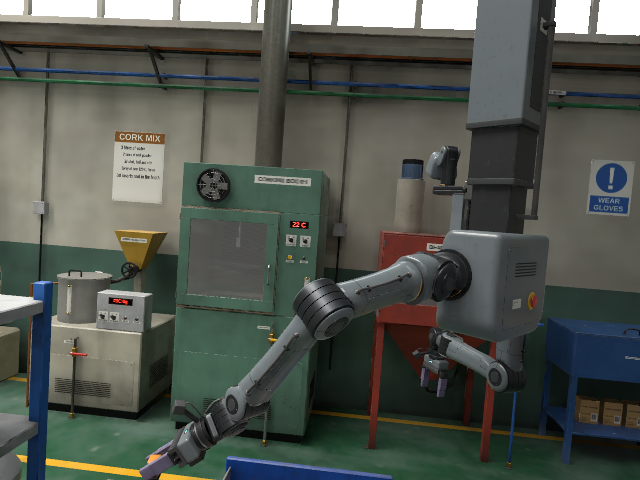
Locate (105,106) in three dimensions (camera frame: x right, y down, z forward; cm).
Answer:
(-172.6, -107.4, 366.1)

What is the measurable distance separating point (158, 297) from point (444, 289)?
3099 millimetres

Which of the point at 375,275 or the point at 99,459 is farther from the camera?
the point at 99,459

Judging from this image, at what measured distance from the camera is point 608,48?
3.287 metres

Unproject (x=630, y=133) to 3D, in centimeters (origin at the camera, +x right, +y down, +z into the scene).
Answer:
(225.1, -77.2, 329.9)

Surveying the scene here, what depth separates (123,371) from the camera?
3086 millimetres

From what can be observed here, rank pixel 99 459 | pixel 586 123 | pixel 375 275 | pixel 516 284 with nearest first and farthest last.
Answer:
1. pixel 375 275
2. pixel 516 284
3. pixel 99 459
4. pixel 586 123

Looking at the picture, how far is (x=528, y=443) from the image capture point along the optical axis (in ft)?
10.533

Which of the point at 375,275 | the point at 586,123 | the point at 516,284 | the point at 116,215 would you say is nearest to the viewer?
the point at 375,275

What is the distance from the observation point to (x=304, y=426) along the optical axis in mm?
2932

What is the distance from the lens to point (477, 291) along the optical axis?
3.626ft

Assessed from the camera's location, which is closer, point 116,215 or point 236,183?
point 236,183

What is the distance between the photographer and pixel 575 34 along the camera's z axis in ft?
10.685

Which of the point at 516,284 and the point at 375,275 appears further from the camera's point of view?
the point at 516,284

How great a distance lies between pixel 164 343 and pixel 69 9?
276.5 centimetres

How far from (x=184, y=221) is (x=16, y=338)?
2024 mm

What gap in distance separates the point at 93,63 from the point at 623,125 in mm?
4079

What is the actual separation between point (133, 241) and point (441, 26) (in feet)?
9.140

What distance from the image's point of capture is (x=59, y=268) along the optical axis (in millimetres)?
3758

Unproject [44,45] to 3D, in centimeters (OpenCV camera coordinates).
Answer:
(-215.6, -152.2, 356.1)

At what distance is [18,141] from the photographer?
3744 millimetres

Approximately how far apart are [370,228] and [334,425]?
147.0cm

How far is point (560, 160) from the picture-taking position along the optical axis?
3352mm
